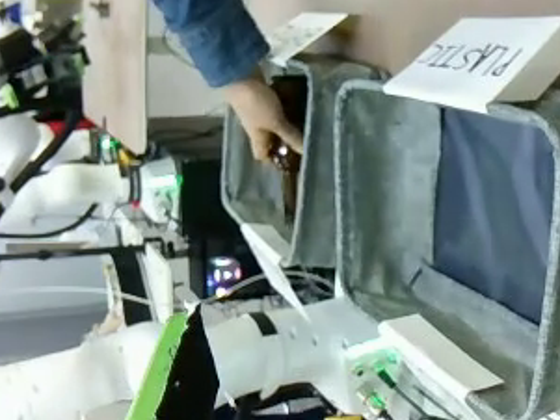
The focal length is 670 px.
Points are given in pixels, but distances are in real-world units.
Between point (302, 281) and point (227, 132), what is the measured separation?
0.277m

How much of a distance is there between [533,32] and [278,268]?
40.8cm

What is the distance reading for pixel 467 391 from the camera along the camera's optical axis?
0.491m

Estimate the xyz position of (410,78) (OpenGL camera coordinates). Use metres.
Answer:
(0.101, 0.102, -0.515)

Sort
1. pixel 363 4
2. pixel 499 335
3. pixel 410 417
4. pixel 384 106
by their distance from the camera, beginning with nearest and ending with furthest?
pixel 499 335 < pixel 384 106 < pixel 363 4 < pixel 410 417

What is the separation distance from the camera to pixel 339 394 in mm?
1011

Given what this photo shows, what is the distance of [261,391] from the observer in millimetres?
977

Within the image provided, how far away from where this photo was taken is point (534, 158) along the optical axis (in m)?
0.510

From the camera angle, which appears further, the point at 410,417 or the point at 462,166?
the point at 410,417

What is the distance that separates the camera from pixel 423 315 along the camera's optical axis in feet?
2.040

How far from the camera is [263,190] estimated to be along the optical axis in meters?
0.935

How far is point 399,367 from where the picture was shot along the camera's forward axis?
933 millimetres

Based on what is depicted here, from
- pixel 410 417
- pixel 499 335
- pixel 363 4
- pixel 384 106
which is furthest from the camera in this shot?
pixel 410 417

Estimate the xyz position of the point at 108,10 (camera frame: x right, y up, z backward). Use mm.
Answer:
(-583, 654, -2156)

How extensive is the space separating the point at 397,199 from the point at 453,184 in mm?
64

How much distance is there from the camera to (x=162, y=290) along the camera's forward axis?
204.2cm

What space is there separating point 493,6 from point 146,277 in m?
1.730

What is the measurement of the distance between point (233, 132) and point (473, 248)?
0.453 m

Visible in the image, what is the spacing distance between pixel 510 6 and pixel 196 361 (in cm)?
48.8

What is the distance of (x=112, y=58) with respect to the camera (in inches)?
83.57

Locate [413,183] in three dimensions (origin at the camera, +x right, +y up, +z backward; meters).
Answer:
(0.129, 0.026, -0.646)

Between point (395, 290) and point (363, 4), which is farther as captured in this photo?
point (363, 4)
